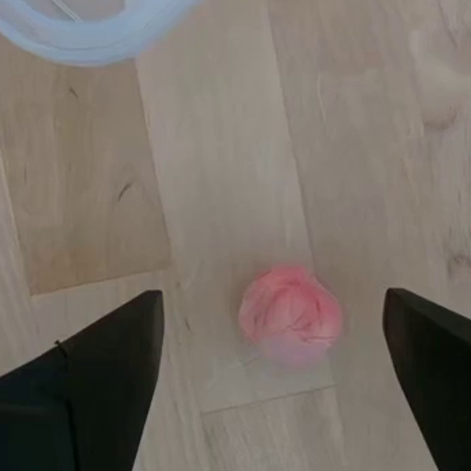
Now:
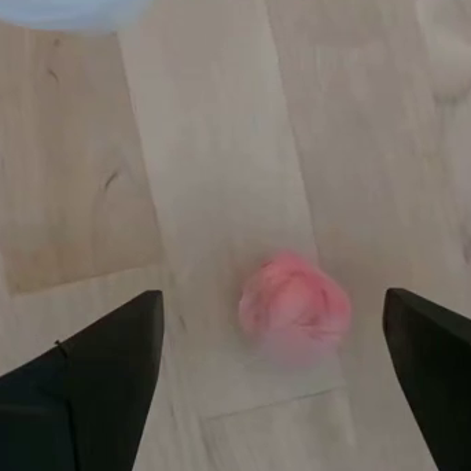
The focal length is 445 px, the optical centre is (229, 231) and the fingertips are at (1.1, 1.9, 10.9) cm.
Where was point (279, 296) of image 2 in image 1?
[277, 303]
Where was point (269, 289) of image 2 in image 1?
[268, 295]
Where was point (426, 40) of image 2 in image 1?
[418, 69]
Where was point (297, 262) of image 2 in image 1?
[294, 273]
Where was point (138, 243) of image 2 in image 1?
[148, 250]
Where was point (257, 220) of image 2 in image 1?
[258, 232]
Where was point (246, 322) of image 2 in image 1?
[246, 325]
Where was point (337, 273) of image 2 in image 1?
[330, 284]
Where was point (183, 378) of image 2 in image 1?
[185, 375]
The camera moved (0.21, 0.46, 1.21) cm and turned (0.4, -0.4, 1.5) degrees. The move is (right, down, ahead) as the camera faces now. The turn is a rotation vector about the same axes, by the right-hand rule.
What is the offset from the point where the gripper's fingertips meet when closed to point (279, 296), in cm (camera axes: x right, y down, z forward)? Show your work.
In image 1: (277, 303)
Lens distortion: small
With the camera's turn undone = (277, 303) rotated by (-0.4, 0.4, -1.5) degrees = (282, 305)
Disparity in y = 305 - 296 = 9 px, too small to triangulate
Depth by eye: about 12.3 cm
Right of the camera = (x - centre x) * depth / focal length = (279 - 229) * 12.3 / 445 = 1.4 cm
Down from the camera = (y - centre y) * depth / focal length = (296 - 231) * 12.3 / 445 = 1.8 cm
From the fingertips = (right, down, depth) - fingertips = (1.4, 1.8, 12.3) - (1.1, 1.9, 10.9) = (0.3, -0.1, 1.4) cm
Would closing now pinch that exact spot? maybe
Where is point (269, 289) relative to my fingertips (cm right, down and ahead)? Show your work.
In image 1: (268, 295)
Lens distortion: small
With the camera's turn undone = (268, 295) rotated by (-0.4, 0.4, -1.5) degrees = (273, 297)
Disparity in y = 297 - 289 = 8 px, too small to triangulate
Depth by eye: about 12.5 cm
Right of the camera = (x - centre x) * depth / focal length = (269 - 229) * 12.5 / 445 = 1.1 cm
Down from the camera = (y - centre y) * depth / focal length = (289 - 231) * 12.5 / 445 = 1.6 cm
From the fingertips = (right, down, depth) - fingertips = (1.1, 1.6, 12.5) - (1.1, 1.9, 10.9) = (0.0, -0.3, 1.6) cm
Would closing now pinch that exact spot? no
